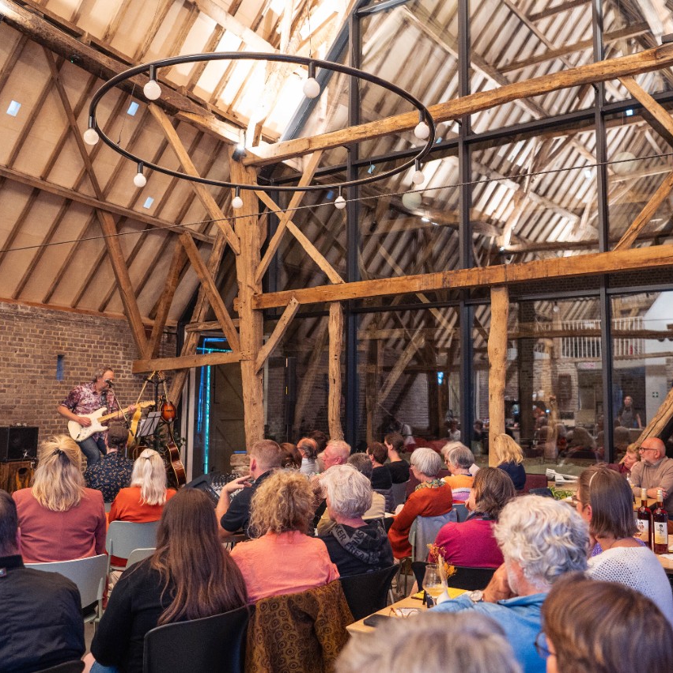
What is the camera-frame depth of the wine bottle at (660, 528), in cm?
452.3
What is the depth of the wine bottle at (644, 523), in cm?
448.8
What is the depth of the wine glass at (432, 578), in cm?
310.7
